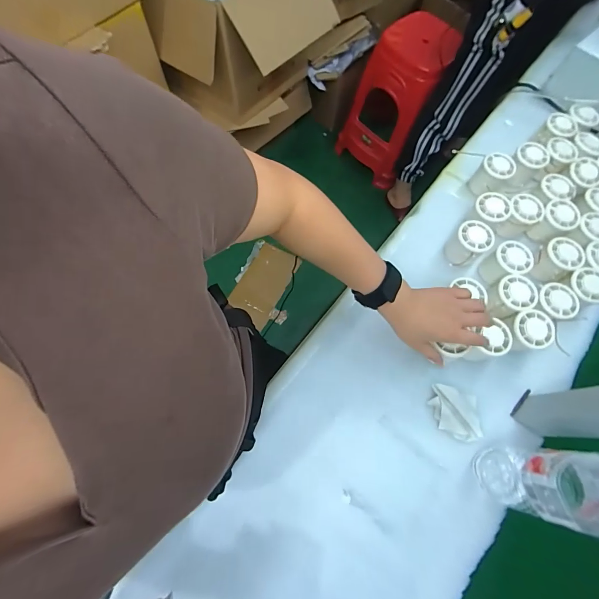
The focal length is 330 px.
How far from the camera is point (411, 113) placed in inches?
50.46

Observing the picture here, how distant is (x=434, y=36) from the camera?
115.5 cm

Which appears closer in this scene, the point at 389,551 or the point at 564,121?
the point at 389,551

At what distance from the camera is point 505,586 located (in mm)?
728

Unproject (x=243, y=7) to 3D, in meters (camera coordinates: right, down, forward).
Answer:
(-0.148, -0.773, 0.878)

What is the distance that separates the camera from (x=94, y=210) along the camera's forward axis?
120 millimetres

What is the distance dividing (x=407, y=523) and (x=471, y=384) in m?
0.21

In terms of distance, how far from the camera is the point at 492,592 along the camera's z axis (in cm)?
72.9

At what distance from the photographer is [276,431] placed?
0.46 m

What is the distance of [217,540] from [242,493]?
0.180 feet

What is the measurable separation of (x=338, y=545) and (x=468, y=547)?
161 millimetres

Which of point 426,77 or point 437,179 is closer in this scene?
point 437,179

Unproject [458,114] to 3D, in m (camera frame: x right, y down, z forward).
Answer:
(0.539, -0.627, 1.126)

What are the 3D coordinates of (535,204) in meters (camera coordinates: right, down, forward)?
(0.385, -0.155, 0.542)

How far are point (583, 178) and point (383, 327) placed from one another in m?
0.45

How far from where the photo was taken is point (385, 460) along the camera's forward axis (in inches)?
17.53

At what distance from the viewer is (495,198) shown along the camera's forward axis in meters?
0.54

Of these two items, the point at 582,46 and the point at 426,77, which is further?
the point at 426,77

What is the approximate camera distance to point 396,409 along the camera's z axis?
0.47 m

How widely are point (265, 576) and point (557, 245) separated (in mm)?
616

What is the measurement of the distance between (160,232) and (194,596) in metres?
0.45

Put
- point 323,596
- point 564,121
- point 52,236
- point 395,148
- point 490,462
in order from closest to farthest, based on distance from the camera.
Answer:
1. point 52,236
2. point 323,596
3. point 490,462
4. point 564,121
5. point 395,148

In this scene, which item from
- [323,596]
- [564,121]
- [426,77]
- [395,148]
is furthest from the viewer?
[395,148]
